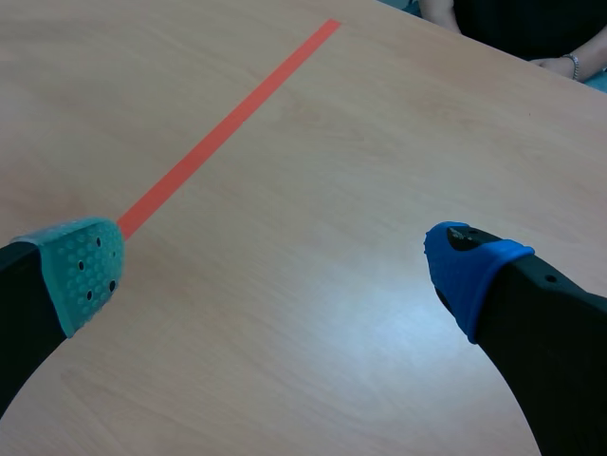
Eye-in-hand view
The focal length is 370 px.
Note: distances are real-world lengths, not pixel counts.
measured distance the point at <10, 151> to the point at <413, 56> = 49 cm
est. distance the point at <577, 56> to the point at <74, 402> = 89 cm
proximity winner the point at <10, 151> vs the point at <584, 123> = the point at <10, 151>
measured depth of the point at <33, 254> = 8 cm
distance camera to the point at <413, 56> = 51 cm
